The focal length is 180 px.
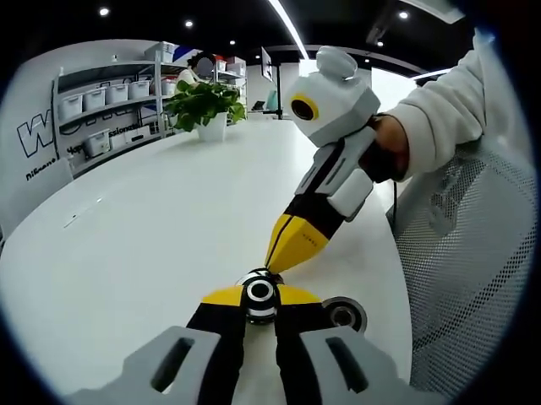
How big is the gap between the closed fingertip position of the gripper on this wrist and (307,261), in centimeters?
6.7

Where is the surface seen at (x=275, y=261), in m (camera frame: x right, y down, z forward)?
(0.006, 0.041, 0.129)

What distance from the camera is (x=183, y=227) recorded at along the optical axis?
8.68 inches

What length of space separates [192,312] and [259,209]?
0.551 ft

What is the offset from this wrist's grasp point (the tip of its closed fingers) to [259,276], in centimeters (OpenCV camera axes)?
(-0.9, -0.2, 2.1)

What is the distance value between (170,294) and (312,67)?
5.975 metres

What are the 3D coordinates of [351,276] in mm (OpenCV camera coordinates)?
(82, 69, 151)

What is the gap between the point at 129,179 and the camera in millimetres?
398

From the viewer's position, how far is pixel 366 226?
0.216 m

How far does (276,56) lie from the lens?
386.3 cm

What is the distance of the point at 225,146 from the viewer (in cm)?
63.4

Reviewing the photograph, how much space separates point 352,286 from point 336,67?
0.639ft

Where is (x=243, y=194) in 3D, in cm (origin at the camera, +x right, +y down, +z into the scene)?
(-3.9, -1.9, 29.7)

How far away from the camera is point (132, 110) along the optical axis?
6.084 feet

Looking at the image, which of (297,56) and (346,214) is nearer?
(346,214)

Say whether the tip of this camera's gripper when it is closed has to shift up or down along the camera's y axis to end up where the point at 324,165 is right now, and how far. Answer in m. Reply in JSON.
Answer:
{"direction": "up", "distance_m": 0.096}

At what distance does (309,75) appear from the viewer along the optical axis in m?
0.117

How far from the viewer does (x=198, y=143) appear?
2.379 ft

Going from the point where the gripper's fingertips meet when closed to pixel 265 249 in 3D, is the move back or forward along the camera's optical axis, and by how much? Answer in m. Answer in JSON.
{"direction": "forward", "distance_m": 0.073}

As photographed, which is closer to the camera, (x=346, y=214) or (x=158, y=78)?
(x=346, y=214)

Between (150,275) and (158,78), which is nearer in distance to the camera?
(150,275)

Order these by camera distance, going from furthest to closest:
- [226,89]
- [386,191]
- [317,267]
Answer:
[226,89], [386,191], [317,267]

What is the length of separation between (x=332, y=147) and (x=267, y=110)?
2011 mm

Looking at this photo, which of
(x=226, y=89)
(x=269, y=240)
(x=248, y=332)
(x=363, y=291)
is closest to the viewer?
(x=248, y=332)

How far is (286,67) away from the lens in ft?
14.058

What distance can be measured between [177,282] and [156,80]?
264.7cm

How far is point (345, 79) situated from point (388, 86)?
19.738 feet
